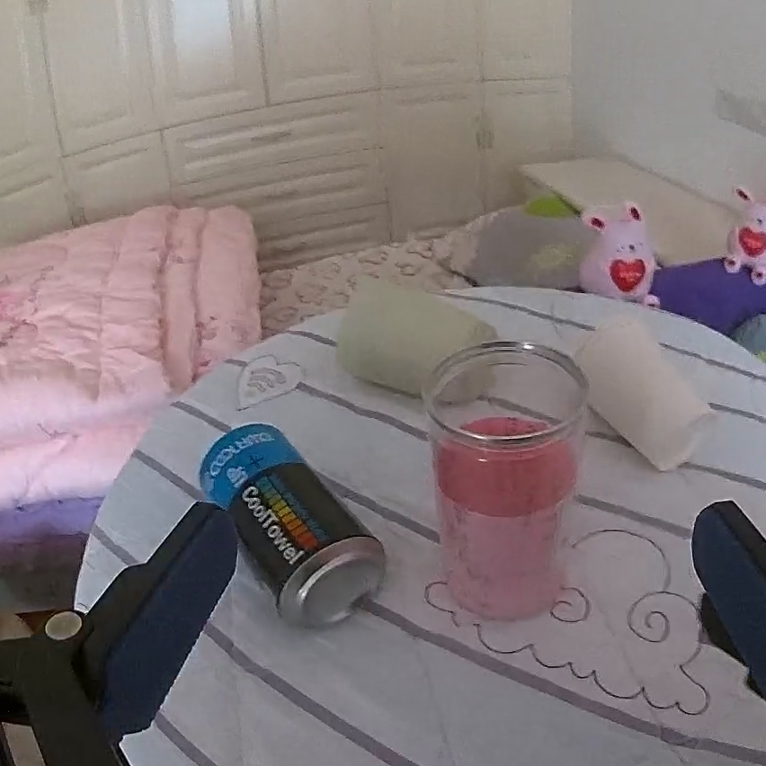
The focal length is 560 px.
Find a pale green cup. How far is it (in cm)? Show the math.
Pixel: (410, 345)
Endpoints: (396, 392), (431, 291)
Apparent size = √((431 − 396)² + (392 − 291)²) = 107 px
Physical size ≈ 7.7 cm
Depth = focal length × physical size ÷ apparent size = 560 × 7.7 ÷ 107 = 40.3 cm
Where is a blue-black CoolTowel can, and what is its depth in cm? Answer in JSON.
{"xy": [289, 534], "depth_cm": 23.9}
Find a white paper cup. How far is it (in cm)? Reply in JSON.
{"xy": [645, 398], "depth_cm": 33.1}
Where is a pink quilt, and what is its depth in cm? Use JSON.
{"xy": [50, 360], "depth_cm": 74.0}
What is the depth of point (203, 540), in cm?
9.1
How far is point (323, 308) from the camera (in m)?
1.376
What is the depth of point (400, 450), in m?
0.365
